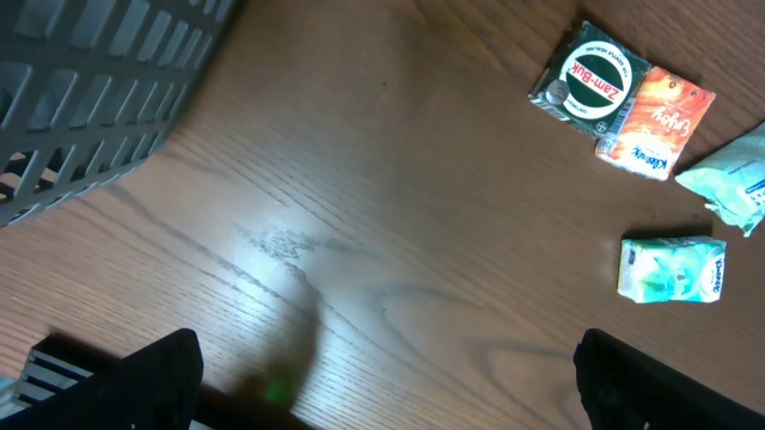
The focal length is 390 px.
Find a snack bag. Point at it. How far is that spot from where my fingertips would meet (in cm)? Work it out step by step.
Where the fingertips would meet: pixel (381, 353), depth ≈ 9.5 cm
Snack bag: pixel (641, 147), depth ≈ 29.4 cm
Ahead = object depth − fingertip depth = 29.4 − 9.5 = 19.9 cm
Right of the fingertips ≈ 19.7 cm
Down from the fingertips ≈ -8.6 cm
Straight-line distance = √(ahead² + right² + down²) = √(19.9² + 19.7² + (-8.6)²) = 29.3 cm
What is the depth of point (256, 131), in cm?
31.1
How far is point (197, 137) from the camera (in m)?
0.310
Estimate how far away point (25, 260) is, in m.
0.328
